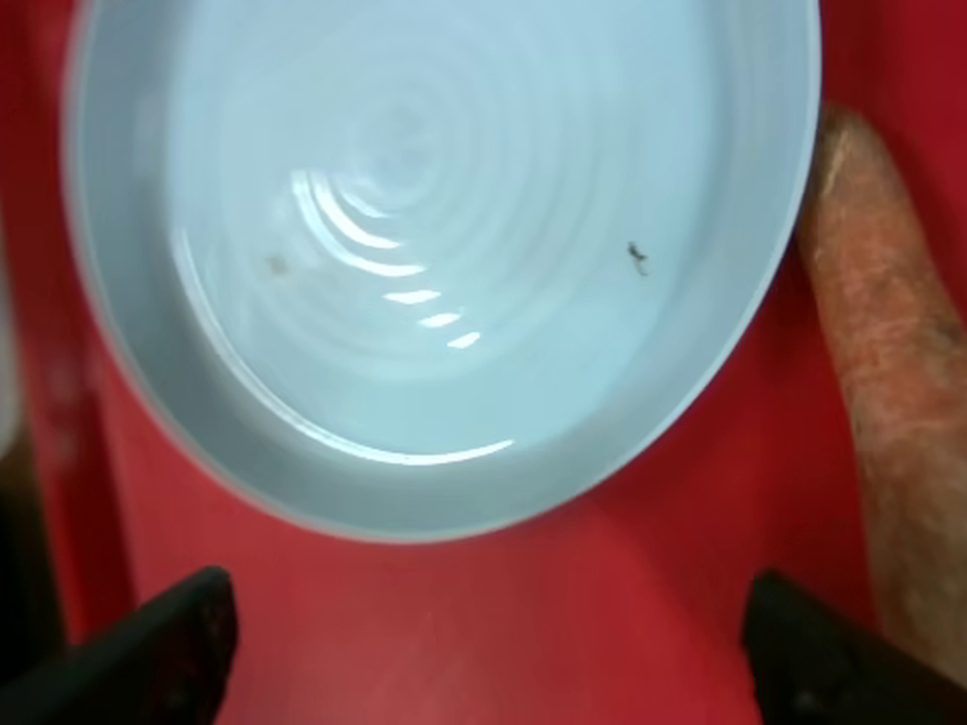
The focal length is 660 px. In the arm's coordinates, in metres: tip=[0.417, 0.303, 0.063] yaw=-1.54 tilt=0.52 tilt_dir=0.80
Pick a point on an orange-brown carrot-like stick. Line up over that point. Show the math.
Orange-brown carrot-like stick: at (941, 464)
Where the gripper would land: (588, 496)
Error right in the picture ≈ 0.064 m
Error up in the picture ≈ 0.018 m
Picture right, in the arm's axes = (cos(yaw), sin(yaw)) = (cos(-1.54), sin(-1.54)) = (0.031, -1.000)
Picture up, in the arm's axes = (-sin(yaw), cos(yaw)) = (1.000, 0.031)
Move = error right × picture right + error up × picture up = 0.064 × (0.031, -1.000) + 0.018 × (1.000, 0.031) = (0.020, -0.063) m
New position = tip + move = (0.417, 0.303) + (0.020, -0.063) = (0.437, 0.240) m
Length of the move = √(0.020² + (-0.063)²) = 0.066 m
Lined up to begin with (within 0.02 m)? 0.066 ≥ 0.02, so no
